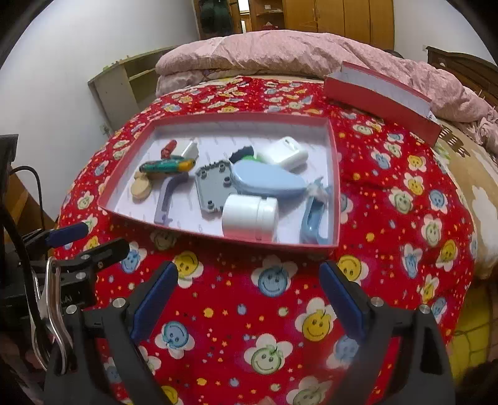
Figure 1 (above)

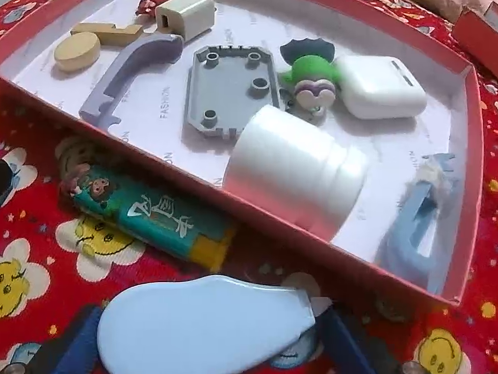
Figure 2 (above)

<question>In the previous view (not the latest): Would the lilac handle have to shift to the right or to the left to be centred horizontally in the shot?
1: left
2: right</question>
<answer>2</answer>
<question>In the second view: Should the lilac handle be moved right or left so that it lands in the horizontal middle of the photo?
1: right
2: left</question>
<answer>1</answer>
